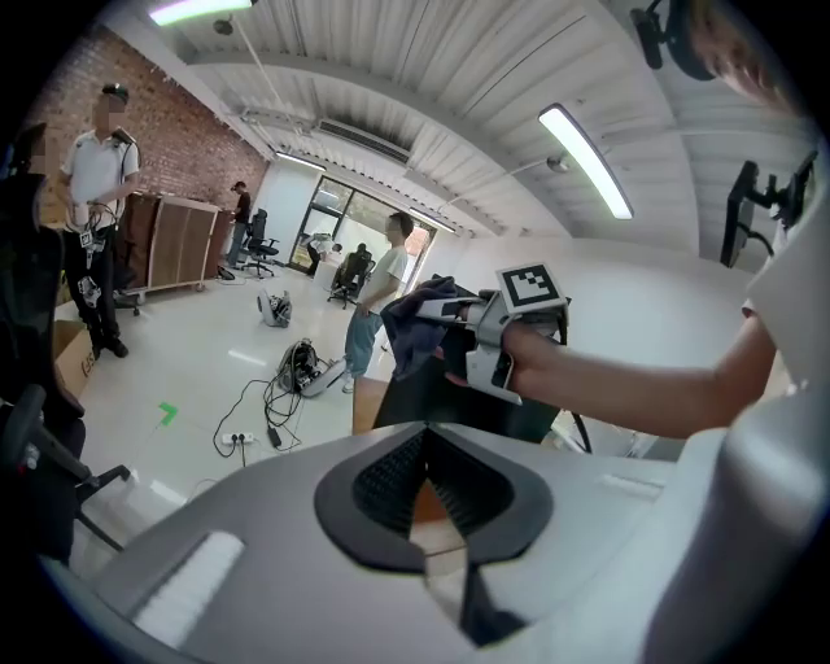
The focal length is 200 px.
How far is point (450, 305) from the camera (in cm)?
24.7
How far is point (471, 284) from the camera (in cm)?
447.6
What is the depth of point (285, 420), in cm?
108.5
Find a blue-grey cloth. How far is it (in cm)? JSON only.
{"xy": [416, 337], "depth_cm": 25.8}
